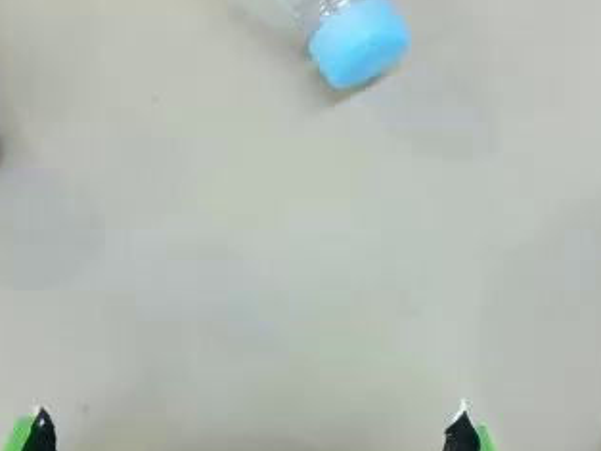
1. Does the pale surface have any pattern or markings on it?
It is mostly plain, with faint cloudy patches and a couple of tiny dark specks.
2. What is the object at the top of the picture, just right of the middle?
It looks like a clear plastic bottle with a light blue cap.
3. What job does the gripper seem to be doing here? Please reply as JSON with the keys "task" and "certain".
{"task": "possibly reaching for the object lying at the top of the view", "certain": false}
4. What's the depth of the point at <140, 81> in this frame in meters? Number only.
0.265
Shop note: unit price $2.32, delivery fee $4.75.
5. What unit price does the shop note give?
$2.32
